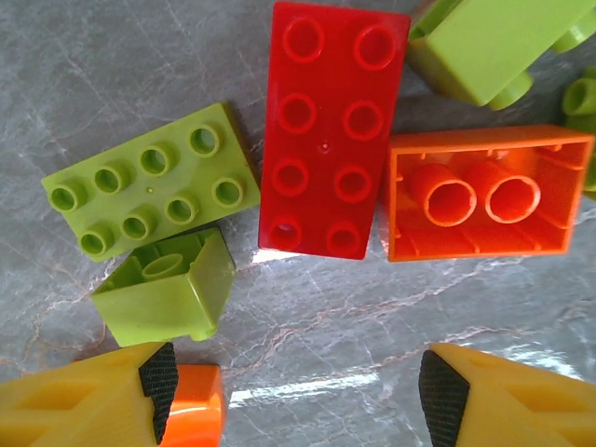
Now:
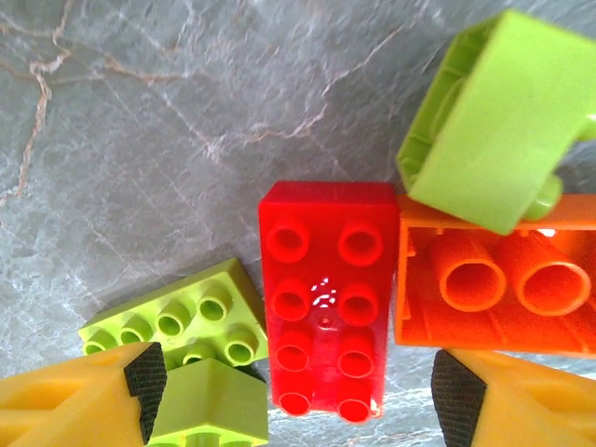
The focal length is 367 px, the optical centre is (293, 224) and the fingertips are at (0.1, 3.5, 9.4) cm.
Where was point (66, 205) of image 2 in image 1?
[36, 22]
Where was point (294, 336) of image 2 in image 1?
[296, 154]
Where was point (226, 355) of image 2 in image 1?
[213, 195]
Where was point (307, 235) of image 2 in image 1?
[324, 34]
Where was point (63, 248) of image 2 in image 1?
[27, 79]
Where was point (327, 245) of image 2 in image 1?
[341, 48]
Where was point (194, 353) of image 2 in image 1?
[177, 195]
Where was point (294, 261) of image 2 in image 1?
[308, 61]
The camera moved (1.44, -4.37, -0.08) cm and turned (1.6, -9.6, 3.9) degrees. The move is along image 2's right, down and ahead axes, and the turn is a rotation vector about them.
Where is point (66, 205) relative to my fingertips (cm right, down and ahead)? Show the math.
Same point in image 1: (36, 22)
Lens distortion: small
With the camera's turn undone = (36, 22) rotated by (-1.6, 9.6, -3.9) degrees = (110, 67)
Parallax in y = 67 - 205 = -138 px
Pixels from centre = 67 - 224 = -157 px
Depth = (focal length * move down - pixels from centre * move ahead) / parallax = (367 * (-4.37) - (-157) * (-0.08)) / (-138) = (-1603.79 - 12.56) / (-138) = -1616.35 / (-138) = 11.7 cm
Right of the camera = (x - centre x) * depth / focal length = (66 - 293) * 11.7 / 367 = -7.2 cm
Down from the camera = (y - centre y) * depth / focal length = (205 - 224) * 11.7 / 367 = -0.6 cm
Offset = (right, down, depth) - fingertips = (-7.2, -0.6, 11.7) - (0.1, 3.5, 9.4) = (-7.3, -4.1, 2.3) cm
Between the fingers? no
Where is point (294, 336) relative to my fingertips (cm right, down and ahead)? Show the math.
Same point in image 1: (296, 154)
Lens distortion: small
With the camera's turn undone = (296, 154) rotated by (-1.6, 9.6, -3.9) degrees = (353, 161)
Parallax in y = 161 - 336 = -175 px
Pixels from centre = 161 - 224 = -63 px
Depth = (focal length * move down - pixels from centre * move ahead) / parallax = (367 * (-4.37) - (-63) * (-0.08)) / (-175) = (-1603.79 - 5.04) / (-175) = -1608.83 / (-175) = 9.2 cm
Right of the camera = (x - centre x) * depth / focal length = (294 - 293) * 9.2 / 367 = 0.0 cm
Down from the camera = (y - centre y) * depth / focal length = (336 - 224) * 9.2 / 367 = 2.8 cm
Offset = (right, down, depth) - fingertips = (0.0, 2.8, 9.2) - (0.1, 3.5, 9.4) = (-0.1, -0.7, -0.2) cm
Between the fingers? yes
